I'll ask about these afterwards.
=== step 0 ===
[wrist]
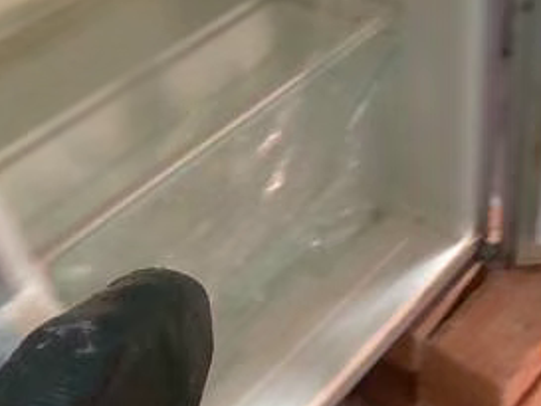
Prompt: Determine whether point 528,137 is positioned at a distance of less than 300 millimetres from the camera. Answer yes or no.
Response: No.

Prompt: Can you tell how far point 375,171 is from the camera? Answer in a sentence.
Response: Point 375,171 lies at roughly 750 millimetres from the camera.

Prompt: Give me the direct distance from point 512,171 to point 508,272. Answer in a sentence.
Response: A straight line from point 512,171 to point 508,272 would be 168 millimetres long.

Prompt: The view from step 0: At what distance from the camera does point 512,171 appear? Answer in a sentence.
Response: Along the camera's viewing axis, point 512,171 is 678 millimetres out.

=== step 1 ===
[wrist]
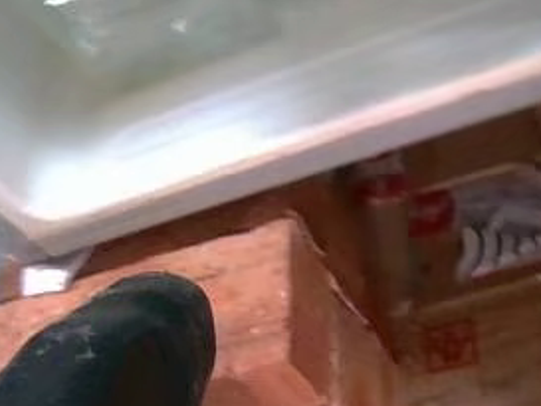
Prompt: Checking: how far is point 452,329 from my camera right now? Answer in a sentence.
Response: Seen from the camera, point 452,329 lies at a depth of 565 millimetres.

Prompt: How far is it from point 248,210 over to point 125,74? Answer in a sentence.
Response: Measured in 3D, the distance from point 248,210 to point 125,74 is 108 millimetres.

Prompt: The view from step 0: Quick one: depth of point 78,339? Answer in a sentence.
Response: The camera sees point 78,339 at a depth of 77 millimetres.

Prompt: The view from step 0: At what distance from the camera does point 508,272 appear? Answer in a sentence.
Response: The camera sees point 508,272 at a depth of 808 millimetres.

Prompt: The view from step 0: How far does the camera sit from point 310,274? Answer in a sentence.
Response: The distance between the lens and point 310,274 is 736 millimetres.

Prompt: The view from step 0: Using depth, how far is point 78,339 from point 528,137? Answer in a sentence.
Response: The distance from point 78,339 to point 528,137 is 625 millimetres.

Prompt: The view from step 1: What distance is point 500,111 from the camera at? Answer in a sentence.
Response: The picture puts point 500,111 at a depth of 390 millimetres.

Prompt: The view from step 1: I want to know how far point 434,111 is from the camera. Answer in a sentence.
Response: Looking through the camera, point 434,111 is about 392 millimetres away.

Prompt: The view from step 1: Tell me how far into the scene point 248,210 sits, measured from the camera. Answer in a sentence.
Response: From where the picture was taken, point 248,210 is about 468 millimetres away.

